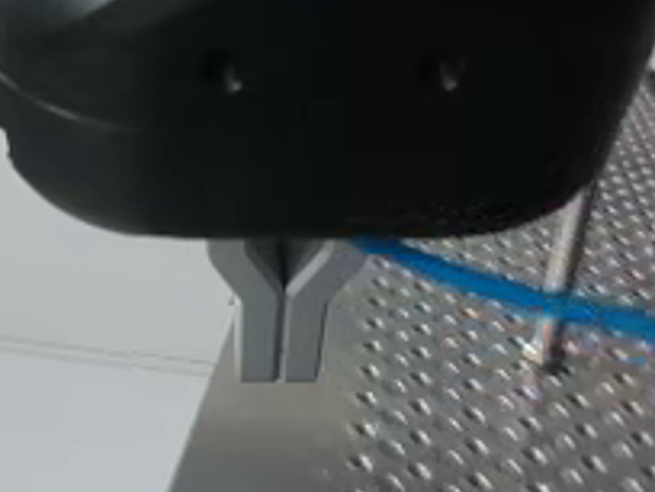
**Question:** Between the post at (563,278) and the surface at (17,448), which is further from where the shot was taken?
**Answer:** the surface at (17,448)

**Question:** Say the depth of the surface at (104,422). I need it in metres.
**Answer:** approximately 1.435 m

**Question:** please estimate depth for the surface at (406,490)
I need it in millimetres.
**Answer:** approximately 330 mm

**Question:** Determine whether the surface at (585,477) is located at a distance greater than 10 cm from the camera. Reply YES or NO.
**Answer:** YES

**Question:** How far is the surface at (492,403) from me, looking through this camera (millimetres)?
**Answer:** approximately 385 mm

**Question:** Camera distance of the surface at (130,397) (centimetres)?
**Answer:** approximately 149.8 cm

